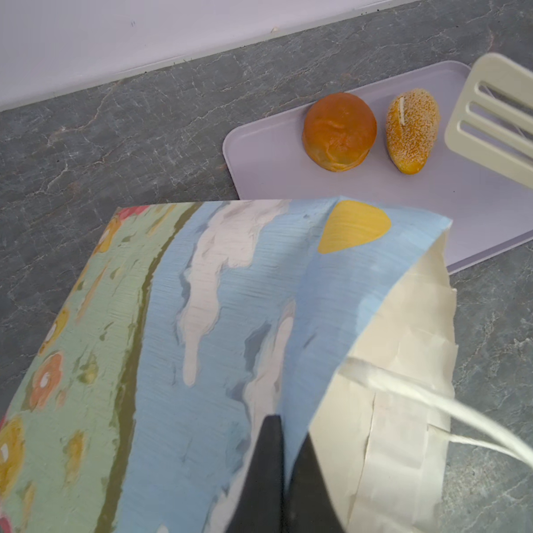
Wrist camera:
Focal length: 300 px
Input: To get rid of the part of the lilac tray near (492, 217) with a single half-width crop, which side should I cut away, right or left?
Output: Right
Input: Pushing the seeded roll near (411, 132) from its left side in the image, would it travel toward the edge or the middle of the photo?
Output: The edge
